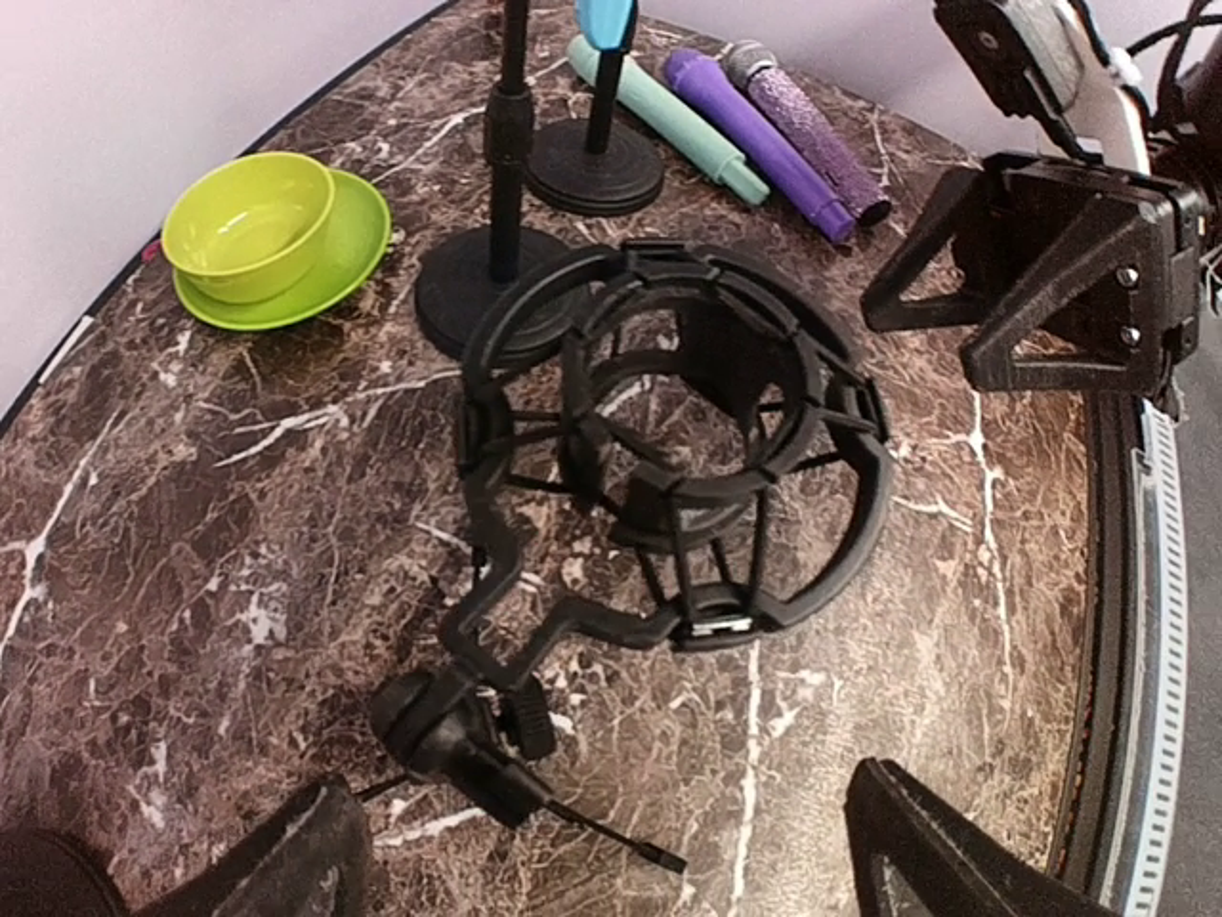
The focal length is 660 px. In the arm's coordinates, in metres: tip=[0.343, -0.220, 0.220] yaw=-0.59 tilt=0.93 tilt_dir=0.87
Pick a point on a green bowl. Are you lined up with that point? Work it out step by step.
Green bowl: at (243, 234)
Going straight down, the gripper lands at: (543, 796)
Gap right in the image ~ -0.213 m
Gap up in the image ~ 0.320 m
Image right, in the arm's axes = (cos(yaw), sin(yaw)) = (cos(-0.59), sin(-0.59)) = (0.831, -0.556)
Image up, in the arm's axes = (-sin(yaw), cos(yaw)) = (0.556, 0.831)
Move = gap right * image right + gap up * image up = -0.213 * (0.831, -0.556) + 0.320 * (0.556, 0.831) = (0.001, 0.384) m
Target = tip + move = (0.343, -0.220) + (0.001, 0.384) = (0.344, 0.164) m
Distance to move = sqrt(0.001**2 + 0.384**2) = 0.384 m
Lined up (within 0.02 m)? 0.384 >= 0.02, so no
